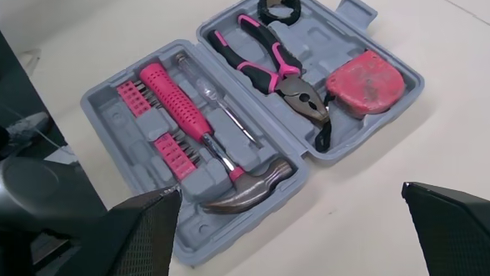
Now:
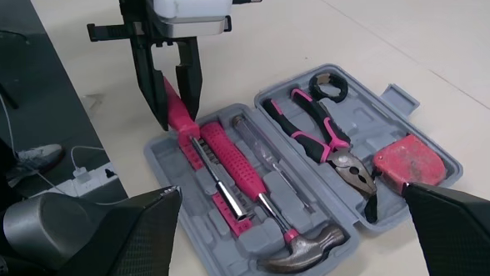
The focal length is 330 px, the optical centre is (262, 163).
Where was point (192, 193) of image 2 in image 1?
[135, 142]
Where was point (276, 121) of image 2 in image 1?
[220, 53]
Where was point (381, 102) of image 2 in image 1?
[336, 18]
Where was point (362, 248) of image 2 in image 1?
[314, 180]
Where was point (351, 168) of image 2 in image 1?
[301, 96]
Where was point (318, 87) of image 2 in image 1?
[267, 10]
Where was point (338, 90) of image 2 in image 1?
[291, 10]
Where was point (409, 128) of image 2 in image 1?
[367, 43]
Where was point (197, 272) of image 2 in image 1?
hidden
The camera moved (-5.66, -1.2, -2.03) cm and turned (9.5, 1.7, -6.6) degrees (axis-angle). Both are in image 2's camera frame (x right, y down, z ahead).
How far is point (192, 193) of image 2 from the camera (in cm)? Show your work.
In image 1: (135, 142)
Lens distortion: small
With the camera's turn undone = (135, 142) rotated by (-9.5, -1.7, 6.6) degrees = (124, 182)
Shift in x = 124 - 192 = -68 px
Pixels from centre = 124 - 262 = -138 px
Depth = (focal length * move right - pixels from centre * move ahead) / shift = (330 * (-5.66) - (-138) * (-2.03)) / (-68) = (-1867.8 - 280.14) / (-68) = -2147.94 / (-68) = 31.6 cm
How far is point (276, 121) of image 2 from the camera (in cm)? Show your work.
In image 1: (220, 53)
Lens distortion: small
With the camera's turn undone = (220, 53) rotated by (-9.5, -1.7, 6.6) degrees = (221, 106)
Shift in x = 221 - 276 = -55 px
Pixels from centre = 221 - 262 = -41 px
Depth = (focal length * move right - pixels from centre * move ahead) / shift = (330 * (-5.66) - (-41) * (-2.03)) / (-55) = (-1867.8 - 83.23) / (-55) = -1951.03 / (-55) = 35.5 cm
